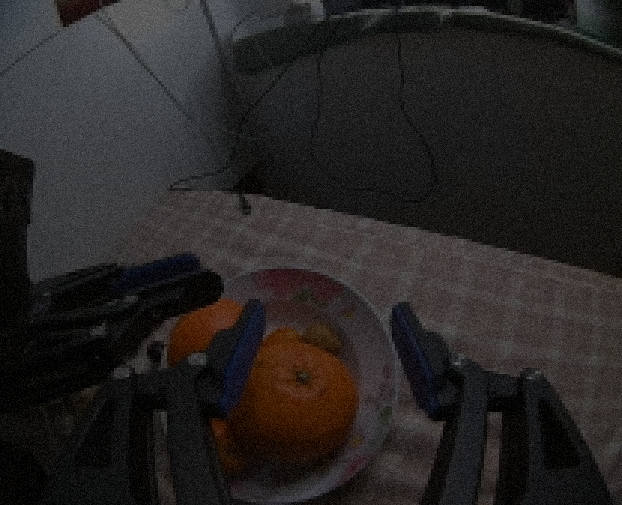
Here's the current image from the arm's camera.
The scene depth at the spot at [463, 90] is 316 mm.
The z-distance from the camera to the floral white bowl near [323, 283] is 201 mm.
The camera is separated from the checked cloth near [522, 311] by 165 mm.
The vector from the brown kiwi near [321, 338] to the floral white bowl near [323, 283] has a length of 43 mm.
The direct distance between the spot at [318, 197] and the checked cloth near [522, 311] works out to 572 mm.
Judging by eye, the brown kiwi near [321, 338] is 176 mm from the camera.
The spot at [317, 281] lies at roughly 204 mm from the camera.
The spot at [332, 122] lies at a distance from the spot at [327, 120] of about 10 mm.
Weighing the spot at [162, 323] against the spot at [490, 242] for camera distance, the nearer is the spot at [162, 323].
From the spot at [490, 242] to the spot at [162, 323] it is 629 mm.
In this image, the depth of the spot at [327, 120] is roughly 487 mm.
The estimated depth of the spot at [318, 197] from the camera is 683 mm.
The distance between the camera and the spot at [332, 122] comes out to 486 mm.
